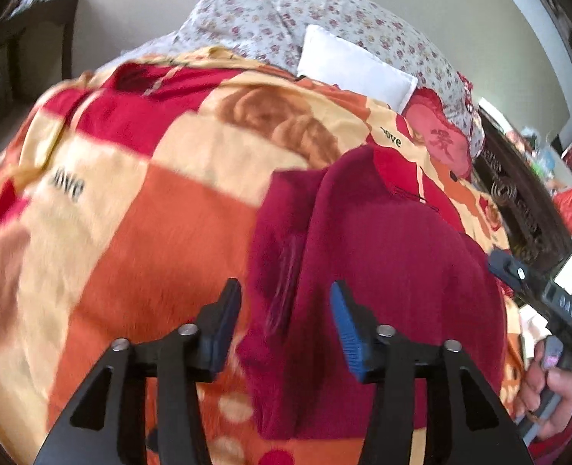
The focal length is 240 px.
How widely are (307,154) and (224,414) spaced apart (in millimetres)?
289

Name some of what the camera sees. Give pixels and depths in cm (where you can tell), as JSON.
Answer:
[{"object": "blanket", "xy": [115, 217], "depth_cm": 15.3}, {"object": "shelf stuff", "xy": [537, 151]}]

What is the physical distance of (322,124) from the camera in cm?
30.8

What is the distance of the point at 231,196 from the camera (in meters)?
0.190

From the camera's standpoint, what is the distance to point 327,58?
54.7cm

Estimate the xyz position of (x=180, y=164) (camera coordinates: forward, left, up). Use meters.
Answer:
(0.180, 0.090, 0.058)

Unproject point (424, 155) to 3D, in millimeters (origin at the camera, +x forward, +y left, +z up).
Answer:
(426, -299, 165)

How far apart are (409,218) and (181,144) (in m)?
0.219

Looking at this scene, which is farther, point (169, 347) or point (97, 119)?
point (97, 119)

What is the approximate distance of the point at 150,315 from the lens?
0.456 feet

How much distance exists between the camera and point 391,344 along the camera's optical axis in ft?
0.230

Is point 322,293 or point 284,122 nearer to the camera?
point 322,293

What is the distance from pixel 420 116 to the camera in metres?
0.675

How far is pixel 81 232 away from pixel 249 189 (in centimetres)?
14.8

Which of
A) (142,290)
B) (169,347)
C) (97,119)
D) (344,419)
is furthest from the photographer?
(97,119)

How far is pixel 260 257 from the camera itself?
0.163m

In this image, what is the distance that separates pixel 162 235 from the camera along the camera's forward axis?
16.6 cm

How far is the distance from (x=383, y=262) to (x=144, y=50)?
2.579ft
